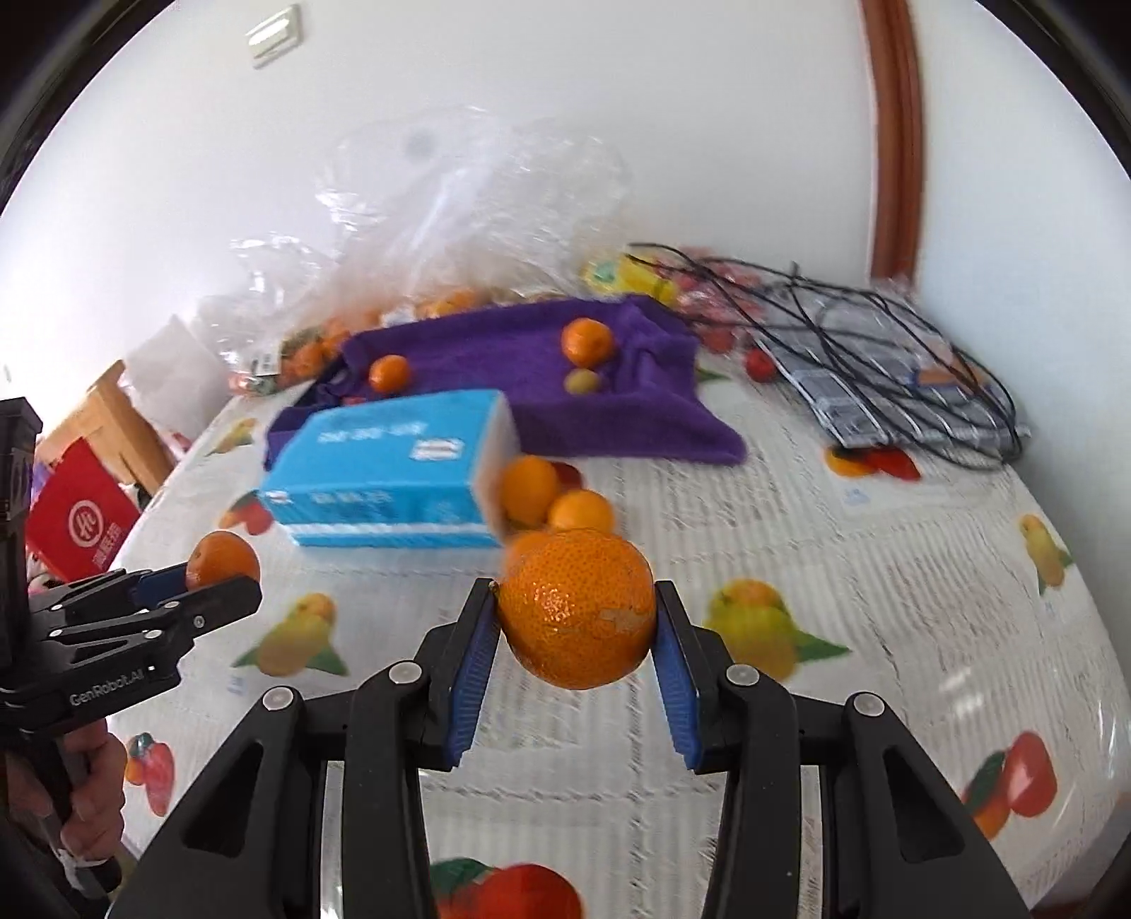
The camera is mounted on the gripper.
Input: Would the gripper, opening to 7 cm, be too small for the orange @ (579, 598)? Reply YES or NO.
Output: NO.
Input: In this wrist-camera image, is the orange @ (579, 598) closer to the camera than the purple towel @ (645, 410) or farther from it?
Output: closer
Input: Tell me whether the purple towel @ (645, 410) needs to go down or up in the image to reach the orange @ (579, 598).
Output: down
